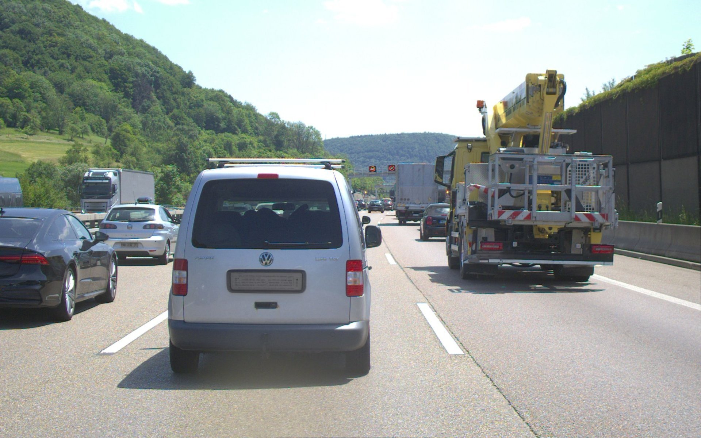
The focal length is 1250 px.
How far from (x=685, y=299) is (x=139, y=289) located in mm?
8980

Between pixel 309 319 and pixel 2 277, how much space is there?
18.9ft

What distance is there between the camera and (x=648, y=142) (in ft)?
146

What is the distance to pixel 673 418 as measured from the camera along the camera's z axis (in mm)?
8826

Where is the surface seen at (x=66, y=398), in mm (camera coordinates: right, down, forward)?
(-2149, 1399, 9558)

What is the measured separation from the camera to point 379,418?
8730 millimetres

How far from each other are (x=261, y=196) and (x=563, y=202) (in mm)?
10635

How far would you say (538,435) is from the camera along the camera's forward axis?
8.22m

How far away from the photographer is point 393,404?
365 inches

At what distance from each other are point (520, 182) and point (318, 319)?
44.5ft

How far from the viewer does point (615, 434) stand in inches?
324

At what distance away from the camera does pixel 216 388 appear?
33.0ft

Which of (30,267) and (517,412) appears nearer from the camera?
(517,412)

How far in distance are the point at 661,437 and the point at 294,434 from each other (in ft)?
7.84

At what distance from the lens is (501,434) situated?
323 inches

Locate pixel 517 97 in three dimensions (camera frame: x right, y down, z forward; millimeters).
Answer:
(3468, -2374, 25558)

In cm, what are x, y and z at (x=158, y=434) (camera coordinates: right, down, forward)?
(-123, 142, 812)

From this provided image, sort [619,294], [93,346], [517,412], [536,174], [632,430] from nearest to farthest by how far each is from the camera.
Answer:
[632,430] < [517,412] < [93,346] < [619,294] < [536,174]

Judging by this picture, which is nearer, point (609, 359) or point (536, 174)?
point (609, 359)

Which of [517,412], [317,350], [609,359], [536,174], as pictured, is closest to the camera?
[517,412]

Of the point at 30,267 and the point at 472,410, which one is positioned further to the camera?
the point at 30,267

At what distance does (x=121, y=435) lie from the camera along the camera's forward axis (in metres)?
8.06

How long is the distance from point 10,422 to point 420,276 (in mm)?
16585
